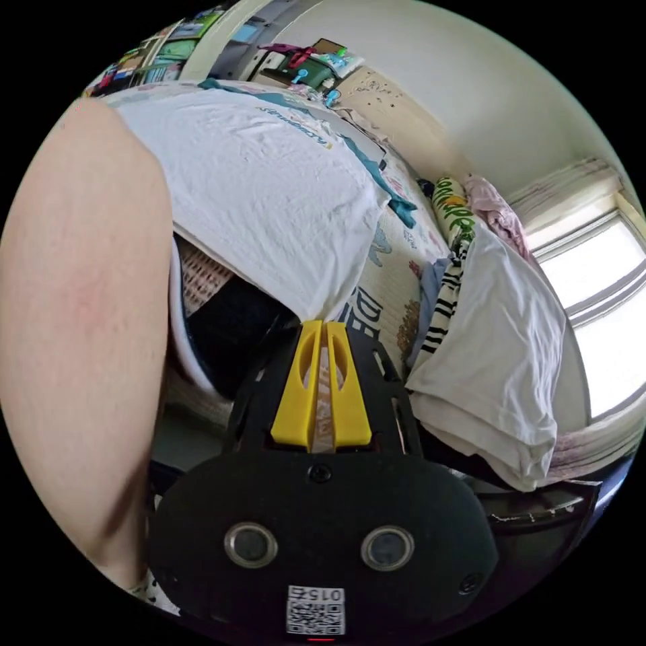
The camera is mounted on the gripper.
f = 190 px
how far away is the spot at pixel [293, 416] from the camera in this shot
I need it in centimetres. about 6.5 cm
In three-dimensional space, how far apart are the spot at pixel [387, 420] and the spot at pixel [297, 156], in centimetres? about 35.8 cm
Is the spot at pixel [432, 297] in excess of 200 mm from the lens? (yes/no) yes
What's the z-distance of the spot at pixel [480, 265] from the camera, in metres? about 0.227 m
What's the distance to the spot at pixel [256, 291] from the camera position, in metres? about 0.151 m
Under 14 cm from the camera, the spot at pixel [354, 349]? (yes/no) yes
